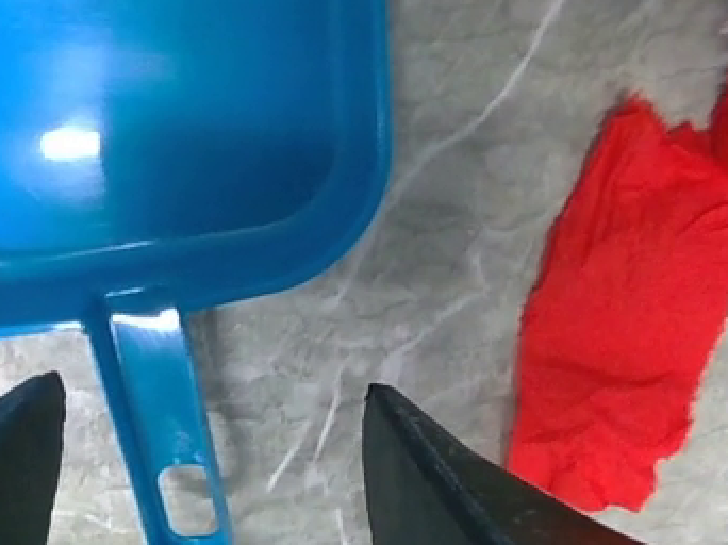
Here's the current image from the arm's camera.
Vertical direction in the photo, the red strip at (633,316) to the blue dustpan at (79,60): up.
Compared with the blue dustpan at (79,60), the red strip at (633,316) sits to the right in the photo.
